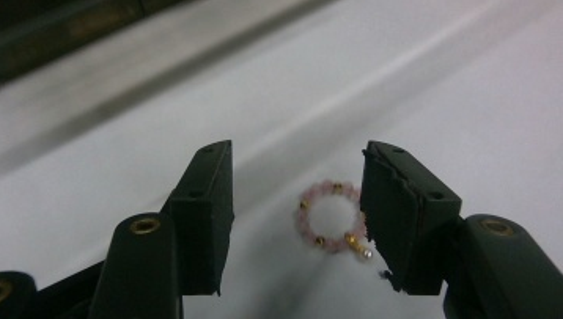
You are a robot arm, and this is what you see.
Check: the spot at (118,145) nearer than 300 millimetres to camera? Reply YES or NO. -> YES
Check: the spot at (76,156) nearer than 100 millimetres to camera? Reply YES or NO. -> NO
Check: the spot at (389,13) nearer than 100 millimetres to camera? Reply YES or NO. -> NO
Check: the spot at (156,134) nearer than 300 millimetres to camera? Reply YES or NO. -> YES
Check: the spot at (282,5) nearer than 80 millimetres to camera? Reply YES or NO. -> NO
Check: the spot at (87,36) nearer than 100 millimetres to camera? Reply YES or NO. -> NO
